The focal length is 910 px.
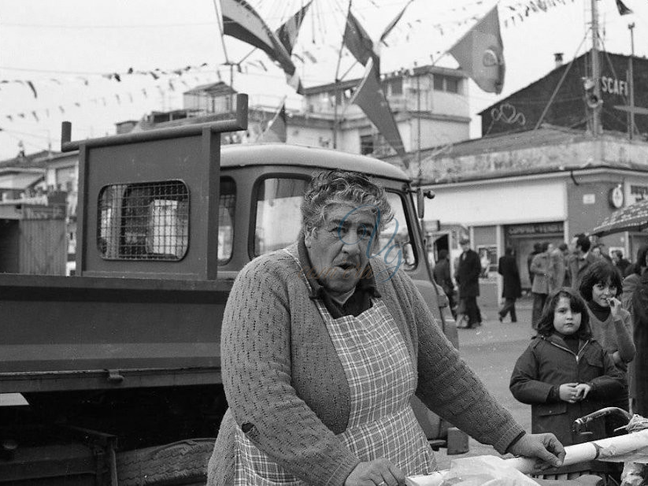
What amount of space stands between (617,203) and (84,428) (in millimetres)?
24452

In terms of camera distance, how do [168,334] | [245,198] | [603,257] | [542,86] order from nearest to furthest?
1. [168,334]
2. [245,198]
3. [603,257]
4. [542,86]

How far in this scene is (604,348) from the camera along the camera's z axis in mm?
5214

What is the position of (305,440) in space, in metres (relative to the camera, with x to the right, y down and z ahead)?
(-0.04, 0.49, 2.24)

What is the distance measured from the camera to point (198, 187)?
5522 mm

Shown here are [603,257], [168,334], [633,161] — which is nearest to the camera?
[168,334]

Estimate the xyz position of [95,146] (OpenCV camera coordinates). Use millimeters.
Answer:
(-1583, -672, 6356)

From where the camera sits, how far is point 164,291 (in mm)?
4562

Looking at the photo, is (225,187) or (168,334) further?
(225,187)

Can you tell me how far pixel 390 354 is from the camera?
100 inches

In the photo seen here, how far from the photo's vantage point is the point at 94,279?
425 centimetres

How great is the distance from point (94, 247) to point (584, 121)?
104 feet

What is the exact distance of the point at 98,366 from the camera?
4.30 metres

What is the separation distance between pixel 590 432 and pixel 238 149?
333cm

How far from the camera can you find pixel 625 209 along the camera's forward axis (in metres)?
11.8

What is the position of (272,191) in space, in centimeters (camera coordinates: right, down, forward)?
(-35, -35, 623)

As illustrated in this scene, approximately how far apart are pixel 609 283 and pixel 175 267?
2.76 m

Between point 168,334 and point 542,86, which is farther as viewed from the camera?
point 542,86

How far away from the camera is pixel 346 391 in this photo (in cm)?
239

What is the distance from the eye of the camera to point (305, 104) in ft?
189

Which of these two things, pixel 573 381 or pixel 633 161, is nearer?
pixel 573 381

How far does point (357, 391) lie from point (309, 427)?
0.69 ft

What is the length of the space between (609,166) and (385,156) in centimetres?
1127
